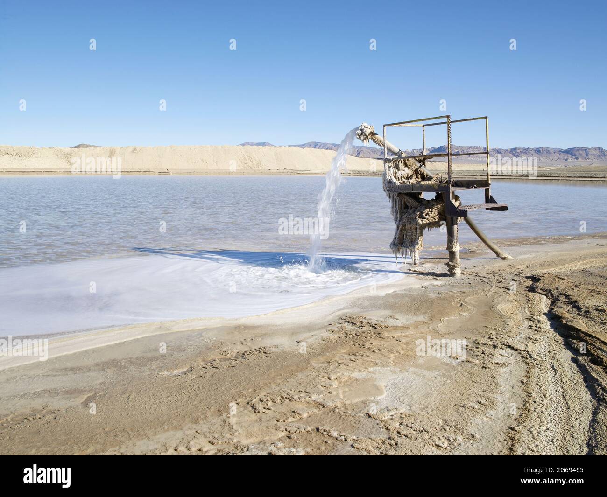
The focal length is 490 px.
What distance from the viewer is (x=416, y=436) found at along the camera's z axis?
4621 mm

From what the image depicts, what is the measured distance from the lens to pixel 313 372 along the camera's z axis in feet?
20.2

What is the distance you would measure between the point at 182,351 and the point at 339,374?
92.6 inches

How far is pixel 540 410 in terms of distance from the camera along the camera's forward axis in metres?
5.04

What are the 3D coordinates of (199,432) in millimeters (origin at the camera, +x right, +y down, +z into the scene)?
(-1008, 1789, 4742)

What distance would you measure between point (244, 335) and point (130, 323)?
2132 millimetres

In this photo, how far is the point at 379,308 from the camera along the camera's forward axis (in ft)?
29.5

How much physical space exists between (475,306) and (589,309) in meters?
1.85

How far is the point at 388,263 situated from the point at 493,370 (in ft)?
23.9

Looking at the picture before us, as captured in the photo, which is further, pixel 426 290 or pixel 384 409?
pixel 426 290

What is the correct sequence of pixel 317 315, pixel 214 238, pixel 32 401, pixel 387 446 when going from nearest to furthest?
1. pixel 387 446
2. pixel 32 401
3. pixel 317 315
4. pixel 214 238

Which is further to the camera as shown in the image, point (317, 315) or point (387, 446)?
point (317, 315)

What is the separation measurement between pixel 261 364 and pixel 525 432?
3.22m

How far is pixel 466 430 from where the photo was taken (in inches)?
185

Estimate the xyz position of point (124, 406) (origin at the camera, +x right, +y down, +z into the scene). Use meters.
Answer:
(-1.93, 1.71, 5.29)

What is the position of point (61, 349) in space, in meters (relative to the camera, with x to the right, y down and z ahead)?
(-3.52, 1.47, 7.11)

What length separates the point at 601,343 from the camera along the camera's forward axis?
268 inches

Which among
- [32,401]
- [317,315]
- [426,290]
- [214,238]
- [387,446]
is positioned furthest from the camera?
[214,238]

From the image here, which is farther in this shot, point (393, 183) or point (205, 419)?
point (393, 183)

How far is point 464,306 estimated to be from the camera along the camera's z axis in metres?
9.00

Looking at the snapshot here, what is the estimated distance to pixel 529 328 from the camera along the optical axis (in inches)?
304

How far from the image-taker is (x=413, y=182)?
445 inches

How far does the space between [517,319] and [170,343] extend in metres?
5.63
